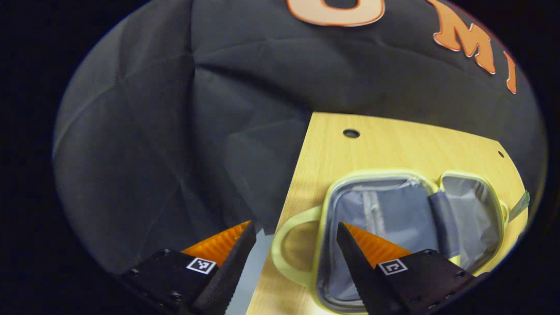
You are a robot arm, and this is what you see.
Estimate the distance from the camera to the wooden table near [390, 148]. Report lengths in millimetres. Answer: 405
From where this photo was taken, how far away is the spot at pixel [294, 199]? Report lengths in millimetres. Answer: 298
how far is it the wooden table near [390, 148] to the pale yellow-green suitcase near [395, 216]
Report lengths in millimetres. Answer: 272
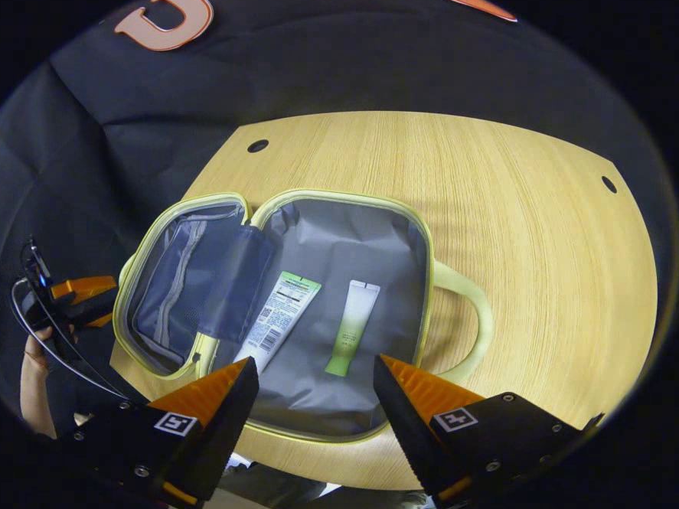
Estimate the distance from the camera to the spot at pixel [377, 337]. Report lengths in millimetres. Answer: 265
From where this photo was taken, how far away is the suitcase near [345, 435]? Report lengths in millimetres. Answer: 169
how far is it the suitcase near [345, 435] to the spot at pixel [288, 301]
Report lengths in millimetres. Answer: 190
